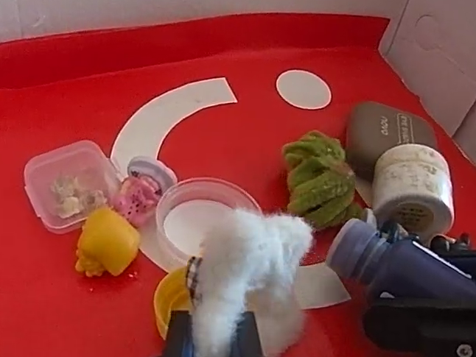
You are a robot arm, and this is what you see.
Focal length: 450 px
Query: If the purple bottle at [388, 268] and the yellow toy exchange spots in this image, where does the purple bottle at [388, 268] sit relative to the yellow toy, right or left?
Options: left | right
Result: left
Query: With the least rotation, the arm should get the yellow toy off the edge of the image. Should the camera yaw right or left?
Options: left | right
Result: right
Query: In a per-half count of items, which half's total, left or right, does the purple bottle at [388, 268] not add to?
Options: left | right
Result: left
